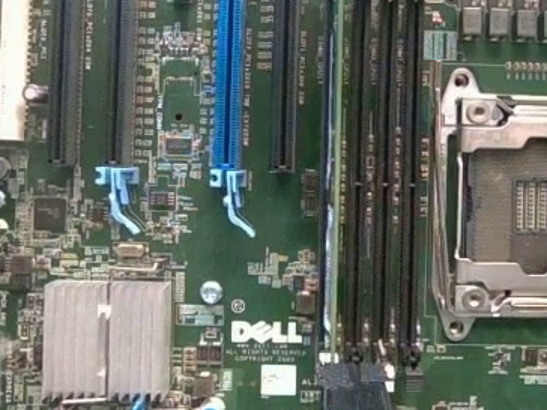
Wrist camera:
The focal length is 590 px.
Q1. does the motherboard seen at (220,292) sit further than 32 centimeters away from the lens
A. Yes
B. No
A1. B

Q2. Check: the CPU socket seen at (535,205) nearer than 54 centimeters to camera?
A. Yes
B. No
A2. A

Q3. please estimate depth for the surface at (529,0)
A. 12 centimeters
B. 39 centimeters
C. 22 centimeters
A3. C

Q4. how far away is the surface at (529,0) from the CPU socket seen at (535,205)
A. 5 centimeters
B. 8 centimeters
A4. B

